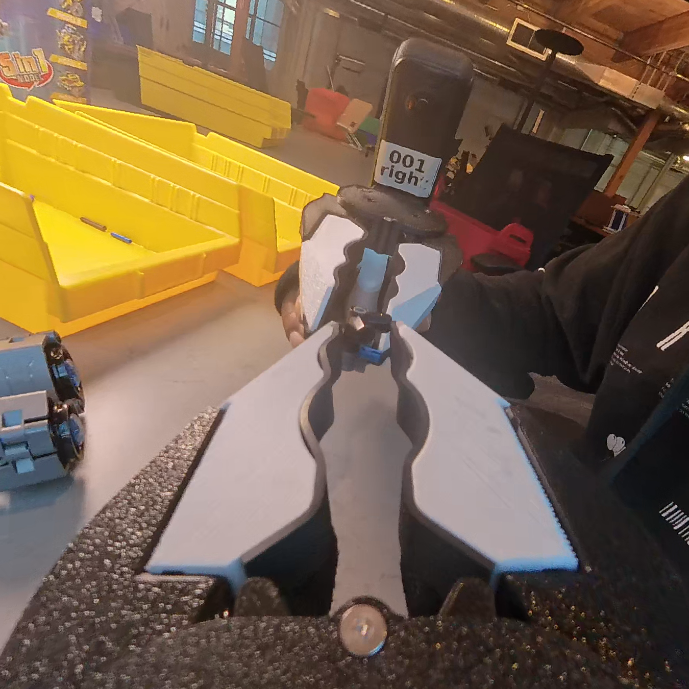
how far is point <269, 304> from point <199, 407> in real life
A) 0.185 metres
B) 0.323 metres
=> A
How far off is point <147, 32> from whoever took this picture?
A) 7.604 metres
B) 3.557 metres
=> B
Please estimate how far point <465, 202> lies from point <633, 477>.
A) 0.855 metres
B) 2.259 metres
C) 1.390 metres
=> C
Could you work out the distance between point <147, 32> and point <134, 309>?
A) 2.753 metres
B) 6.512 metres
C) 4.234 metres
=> C
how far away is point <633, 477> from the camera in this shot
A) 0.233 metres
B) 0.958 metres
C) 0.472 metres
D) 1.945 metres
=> A
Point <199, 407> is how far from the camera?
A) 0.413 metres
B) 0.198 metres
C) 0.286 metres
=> C
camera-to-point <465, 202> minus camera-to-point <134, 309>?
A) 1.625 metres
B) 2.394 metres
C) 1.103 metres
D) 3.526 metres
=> C
